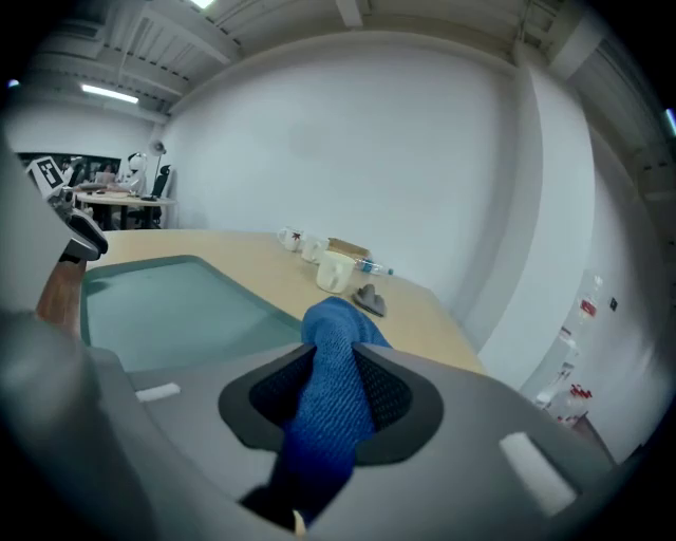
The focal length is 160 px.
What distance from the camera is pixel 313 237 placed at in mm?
547

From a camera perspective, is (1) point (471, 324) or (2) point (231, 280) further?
(1) point (471, 324)

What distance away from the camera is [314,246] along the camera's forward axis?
540 mm

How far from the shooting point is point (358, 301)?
34.5 cm

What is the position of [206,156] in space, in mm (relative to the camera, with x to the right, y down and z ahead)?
(-1466, -1222, 1295)

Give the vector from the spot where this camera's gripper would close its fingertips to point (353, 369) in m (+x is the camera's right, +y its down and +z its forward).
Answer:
(0.017, 0.008, -0.023)

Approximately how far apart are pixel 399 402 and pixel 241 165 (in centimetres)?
164.2

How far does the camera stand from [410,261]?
78.1 cm

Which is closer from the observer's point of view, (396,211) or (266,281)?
(266,281)

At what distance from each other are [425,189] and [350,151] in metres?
0.475

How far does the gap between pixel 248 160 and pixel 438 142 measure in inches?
53.76

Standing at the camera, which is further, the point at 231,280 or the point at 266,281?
the point at 266,281

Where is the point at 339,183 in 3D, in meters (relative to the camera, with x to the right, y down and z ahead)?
(0.020, -0.473, 0.866)

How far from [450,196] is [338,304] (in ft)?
2.848

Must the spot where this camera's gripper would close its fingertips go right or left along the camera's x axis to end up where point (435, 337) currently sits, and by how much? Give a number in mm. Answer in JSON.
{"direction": "right", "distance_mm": 223}

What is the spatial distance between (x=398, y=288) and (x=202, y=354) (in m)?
0.578

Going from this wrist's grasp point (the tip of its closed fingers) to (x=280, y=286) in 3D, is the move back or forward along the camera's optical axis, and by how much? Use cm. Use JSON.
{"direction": "forward", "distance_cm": 21.4}

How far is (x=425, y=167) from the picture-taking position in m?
0.685

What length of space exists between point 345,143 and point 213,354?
1081 millimetres

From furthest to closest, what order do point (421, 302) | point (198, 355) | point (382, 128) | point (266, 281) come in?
point (382, 128)
point (421, 302)
point (266, 281)
point (198, 355)

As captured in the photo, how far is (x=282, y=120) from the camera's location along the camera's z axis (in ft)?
3.046

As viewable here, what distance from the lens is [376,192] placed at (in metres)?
0.800

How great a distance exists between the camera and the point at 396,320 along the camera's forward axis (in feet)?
1.068

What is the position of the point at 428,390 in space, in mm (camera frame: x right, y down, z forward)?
(36, 49, 47)

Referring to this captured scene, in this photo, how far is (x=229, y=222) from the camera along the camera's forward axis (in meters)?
1.254

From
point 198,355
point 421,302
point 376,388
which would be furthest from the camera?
point 421,302

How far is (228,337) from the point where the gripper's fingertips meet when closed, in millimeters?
136
